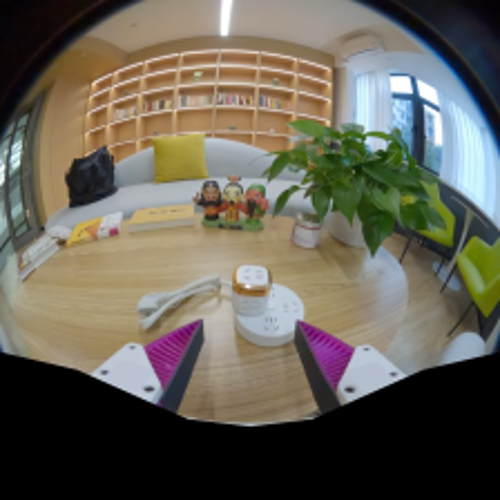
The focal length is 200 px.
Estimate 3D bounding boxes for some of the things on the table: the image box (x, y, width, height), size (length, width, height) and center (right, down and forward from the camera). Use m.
- white power cord: [136, 275, 94, 55]; [0.156, 0.040, 0.033]; [-0.101, 0.075, 0.279] m

